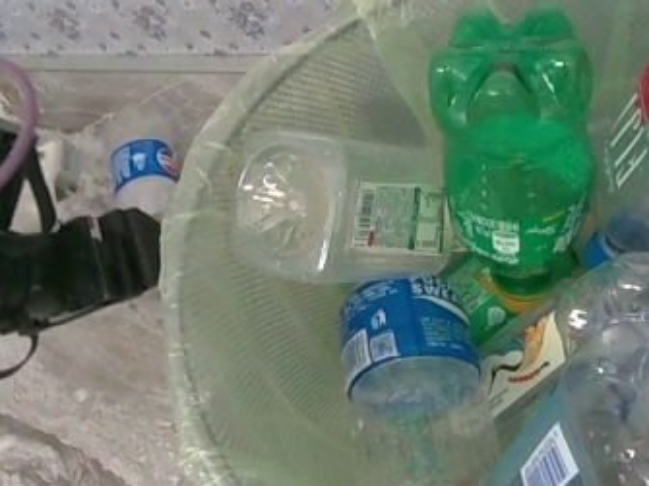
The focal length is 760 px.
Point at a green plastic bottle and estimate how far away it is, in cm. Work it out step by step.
Location: (504, 167)
Edge pixels: (443, 153), (591, 149)
Size in the image = sqrt((591 - 443)**2 + (153 - 149)**2) = 148 px
Real size ~ 5.7 cm
Distance = focal length * real size / size in the image = 760 * 5.7 / 148 = 29.3 cm
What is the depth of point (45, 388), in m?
0.619
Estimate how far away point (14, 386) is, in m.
0.630
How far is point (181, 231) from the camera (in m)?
0.290
